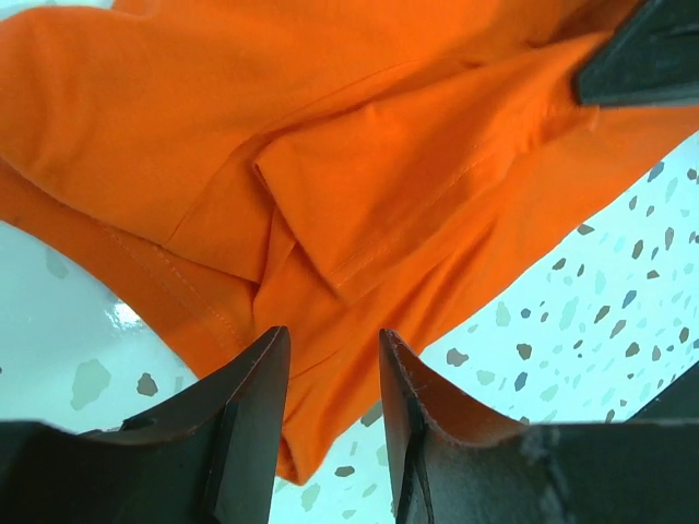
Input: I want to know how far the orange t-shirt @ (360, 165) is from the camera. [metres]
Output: 0.191
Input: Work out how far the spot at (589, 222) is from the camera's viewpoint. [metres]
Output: 0.300
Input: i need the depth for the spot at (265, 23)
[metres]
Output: 0.164
